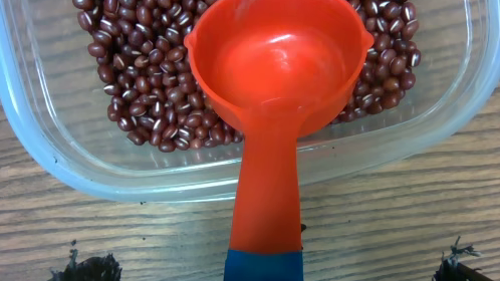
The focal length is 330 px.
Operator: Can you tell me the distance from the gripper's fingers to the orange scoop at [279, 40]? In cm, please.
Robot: 8.8 cm.
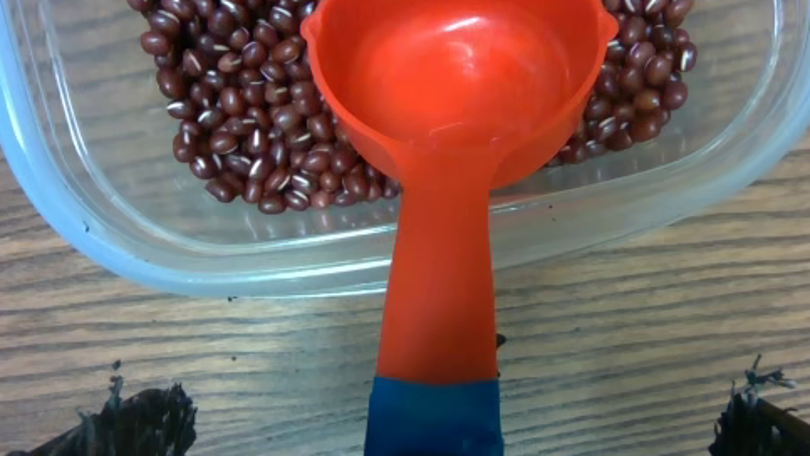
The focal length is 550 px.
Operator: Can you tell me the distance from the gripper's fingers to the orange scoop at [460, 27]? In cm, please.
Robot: 8.8 cm.
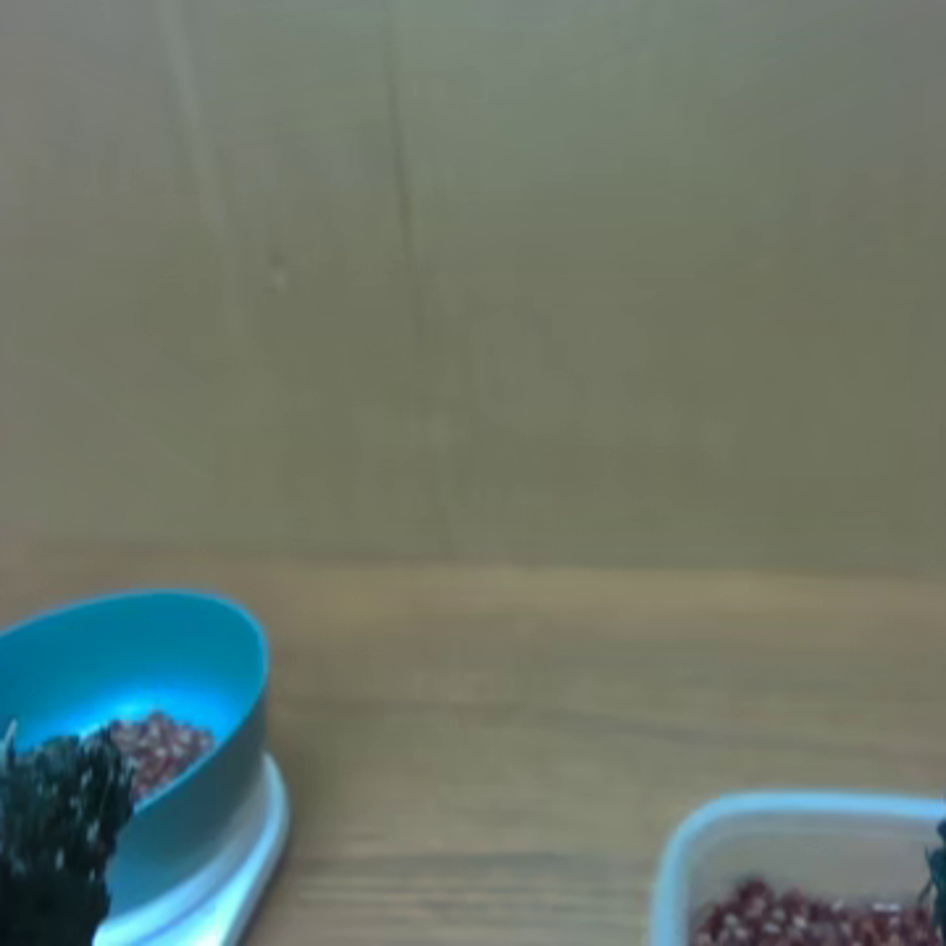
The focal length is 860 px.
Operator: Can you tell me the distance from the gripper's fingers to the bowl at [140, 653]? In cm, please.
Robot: 41.1 cm.
